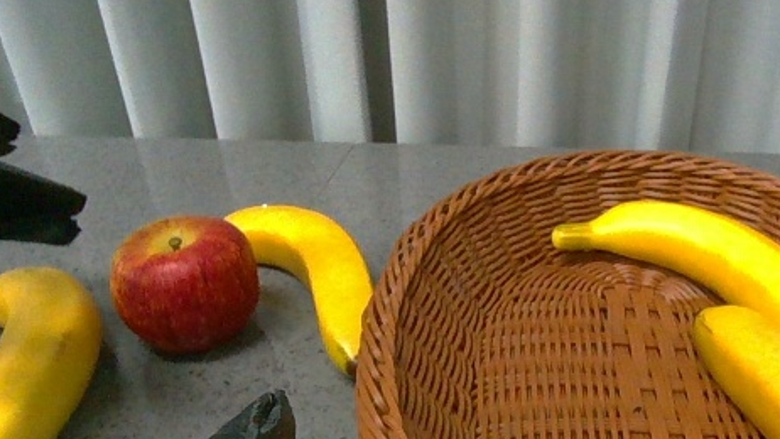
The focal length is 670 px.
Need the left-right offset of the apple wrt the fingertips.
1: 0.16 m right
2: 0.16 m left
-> 2
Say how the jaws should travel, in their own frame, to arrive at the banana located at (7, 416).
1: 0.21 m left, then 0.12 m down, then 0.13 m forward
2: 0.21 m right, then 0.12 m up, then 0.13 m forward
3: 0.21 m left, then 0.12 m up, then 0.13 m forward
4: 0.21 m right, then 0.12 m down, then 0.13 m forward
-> 1
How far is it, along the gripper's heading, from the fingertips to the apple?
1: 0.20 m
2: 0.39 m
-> 1
